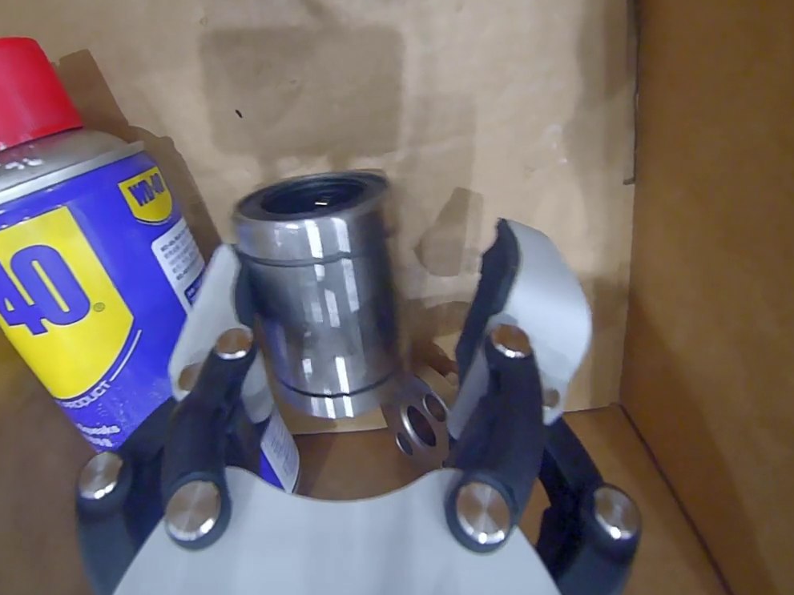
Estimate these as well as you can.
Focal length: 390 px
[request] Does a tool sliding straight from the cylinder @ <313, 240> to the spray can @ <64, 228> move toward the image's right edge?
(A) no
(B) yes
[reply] A
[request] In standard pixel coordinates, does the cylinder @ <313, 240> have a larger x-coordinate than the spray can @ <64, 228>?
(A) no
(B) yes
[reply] B
